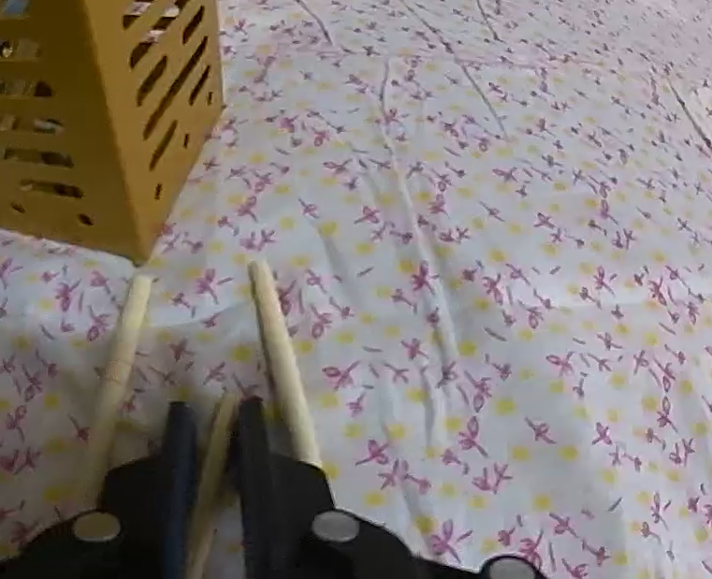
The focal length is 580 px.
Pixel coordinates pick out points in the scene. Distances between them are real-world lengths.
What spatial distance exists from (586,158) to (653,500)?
11.5cm

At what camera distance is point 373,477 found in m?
0.120

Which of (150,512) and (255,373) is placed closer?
(150,512)

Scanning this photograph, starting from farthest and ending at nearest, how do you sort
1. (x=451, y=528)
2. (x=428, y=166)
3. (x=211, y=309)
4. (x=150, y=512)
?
1. (x=428, y=166)
2. (x=211, y=309)
3. (x=451, y=528)
4. (x=150, y=512)

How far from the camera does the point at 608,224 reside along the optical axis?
17.0cm

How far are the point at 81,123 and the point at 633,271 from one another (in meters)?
0.155

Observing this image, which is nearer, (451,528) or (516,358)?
(451,528)

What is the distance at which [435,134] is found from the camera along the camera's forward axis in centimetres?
18.4

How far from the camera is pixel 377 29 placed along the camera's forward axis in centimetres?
22.1

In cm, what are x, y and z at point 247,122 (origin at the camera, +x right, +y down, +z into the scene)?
(-3.4, -5.5, 18.0)

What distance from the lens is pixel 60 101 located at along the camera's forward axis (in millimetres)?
106

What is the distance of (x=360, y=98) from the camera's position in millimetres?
192

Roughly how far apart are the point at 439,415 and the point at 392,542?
0.052 metres

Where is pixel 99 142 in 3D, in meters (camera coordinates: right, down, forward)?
(-0.055, -0.033, 0.115)

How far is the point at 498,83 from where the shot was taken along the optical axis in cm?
20.6

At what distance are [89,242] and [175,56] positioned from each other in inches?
2.19

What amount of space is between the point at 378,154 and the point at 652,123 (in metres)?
0.123

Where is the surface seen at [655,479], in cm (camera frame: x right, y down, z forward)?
(7.7, 4.6, 12.5)

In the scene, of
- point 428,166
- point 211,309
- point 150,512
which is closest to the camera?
point 150,512

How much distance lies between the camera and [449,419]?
0.129 metres

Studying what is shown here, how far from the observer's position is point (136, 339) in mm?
131

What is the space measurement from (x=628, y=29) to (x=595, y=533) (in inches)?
9.65

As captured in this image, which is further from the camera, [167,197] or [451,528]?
[167,197]
